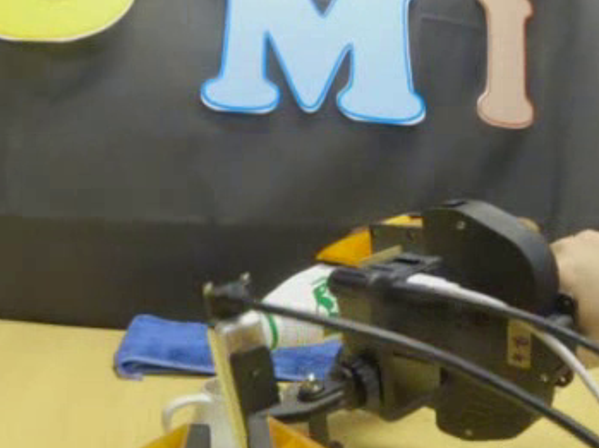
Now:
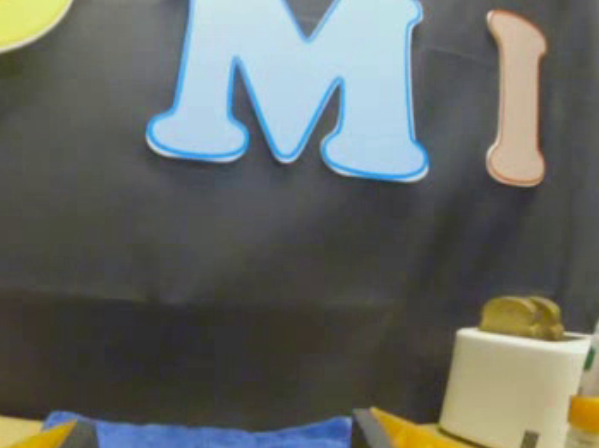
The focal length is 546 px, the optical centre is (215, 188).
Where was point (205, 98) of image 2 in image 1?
[244, 65]
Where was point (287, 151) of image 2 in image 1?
[311, 104]
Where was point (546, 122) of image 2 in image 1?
[533, 74]
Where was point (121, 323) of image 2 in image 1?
[189, 241]
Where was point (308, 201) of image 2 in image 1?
[329, 142]
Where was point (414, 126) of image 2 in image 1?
[413, 80]
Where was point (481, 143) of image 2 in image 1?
[472, 93]
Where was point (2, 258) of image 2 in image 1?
[95, 195]
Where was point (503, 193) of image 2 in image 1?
[495, 133]
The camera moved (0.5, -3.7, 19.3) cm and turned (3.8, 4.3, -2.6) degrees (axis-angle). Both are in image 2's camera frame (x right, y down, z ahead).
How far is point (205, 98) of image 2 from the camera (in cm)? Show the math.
In image 1: (244, 65)
Lens distortion: too large to triangulate
Depth by eye ≈ 67.0 cm
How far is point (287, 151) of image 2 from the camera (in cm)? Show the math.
In image 1: (311, 104)
Lens distortion: too large to triangulate
Depth by eye ≈ 67.8 cm
